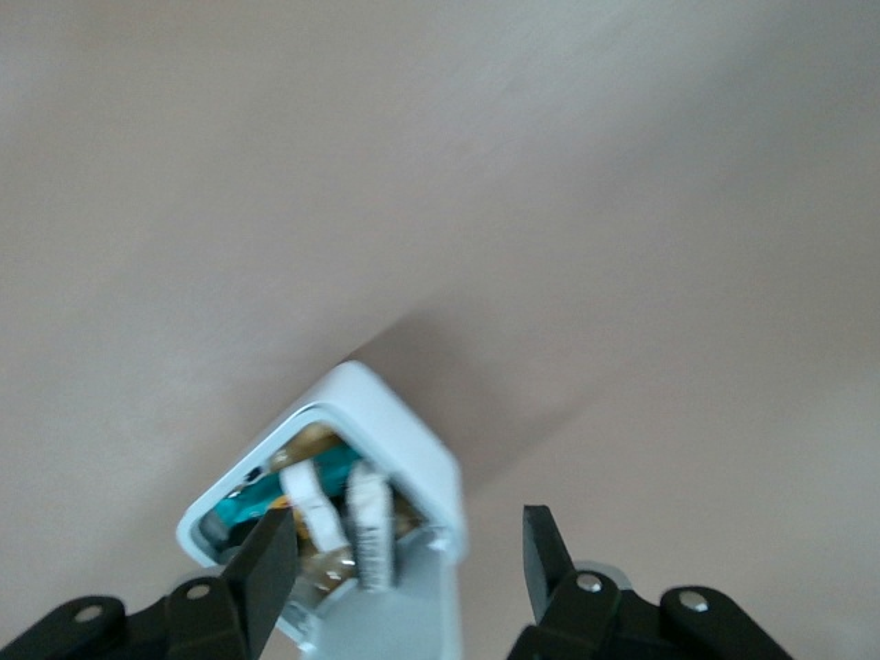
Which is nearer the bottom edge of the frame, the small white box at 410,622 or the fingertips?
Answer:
The small white box at 410,622 is closer to the bottom edge than the fingertips.
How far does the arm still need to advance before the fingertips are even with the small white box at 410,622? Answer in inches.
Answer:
Around 5.6 inches to go.
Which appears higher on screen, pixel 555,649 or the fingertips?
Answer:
In the photo, the fingertips appear higher than pixel 555,649.
